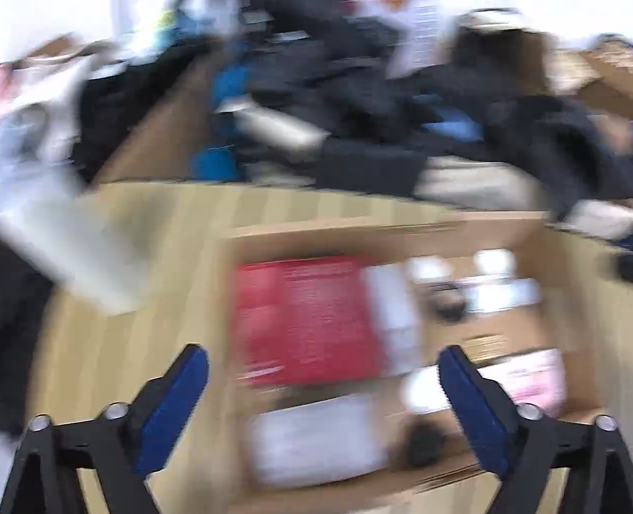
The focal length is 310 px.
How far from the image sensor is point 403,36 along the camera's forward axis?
526 mm

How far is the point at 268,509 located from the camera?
146mm

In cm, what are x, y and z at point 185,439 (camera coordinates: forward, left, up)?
(22.4, 11.8, -16.2)

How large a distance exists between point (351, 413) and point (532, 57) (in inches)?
24.26

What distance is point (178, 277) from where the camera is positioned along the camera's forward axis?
299 mm

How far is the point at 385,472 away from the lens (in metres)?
0.20

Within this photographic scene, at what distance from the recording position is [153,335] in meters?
0.27

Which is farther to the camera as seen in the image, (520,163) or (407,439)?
(520,163)

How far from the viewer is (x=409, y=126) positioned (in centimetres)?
40.1

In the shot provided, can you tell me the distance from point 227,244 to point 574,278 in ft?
1.04

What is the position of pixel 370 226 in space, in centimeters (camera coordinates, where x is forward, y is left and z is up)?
(24.7, -4.4, 2.4)

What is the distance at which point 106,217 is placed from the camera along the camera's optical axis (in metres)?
0.34

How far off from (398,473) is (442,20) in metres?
0.82

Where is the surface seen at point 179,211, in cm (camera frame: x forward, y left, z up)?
(33.8, 16.2, 5.4)

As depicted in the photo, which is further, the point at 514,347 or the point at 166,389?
the point at 514,347

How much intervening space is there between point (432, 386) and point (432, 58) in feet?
2.21

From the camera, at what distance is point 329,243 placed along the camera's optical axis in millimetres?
256

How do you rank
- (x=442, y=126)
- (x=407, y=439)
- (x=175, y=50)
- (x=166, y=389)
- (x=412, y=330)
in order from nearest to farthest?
(x=166, y=389) < (x=407, y=439) < (x=412, y=330) < (x=175, y=50) < (x=442, y=126)

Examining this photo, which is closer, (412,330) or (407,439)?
(407,439)

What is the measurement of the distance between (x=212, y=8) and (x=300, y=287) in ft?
2.16

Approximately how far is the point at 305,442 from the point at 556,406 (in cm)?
24.4

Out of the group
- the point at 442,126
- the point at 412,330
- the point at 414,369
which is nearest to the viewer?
the point at 414,369

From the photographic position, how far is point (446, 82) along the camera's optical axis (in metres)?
0.47
